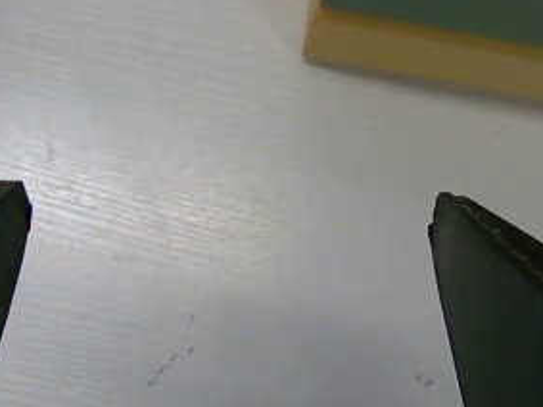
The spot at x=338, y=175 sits 39 centimetres from the camera.
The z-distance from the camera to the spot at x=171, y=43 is 39 centimetres.
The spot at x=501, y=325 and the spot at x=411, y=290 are 28 centimetres apart.
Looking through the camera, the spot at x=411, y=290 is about 38 centimetres away.
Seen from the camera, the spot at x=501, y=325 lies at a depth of 11 centimetres.
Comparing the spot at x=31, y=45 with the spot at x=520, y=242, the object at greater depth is the spot at x=31, y=45.
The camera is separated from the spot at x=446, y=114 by 39 centimetres.
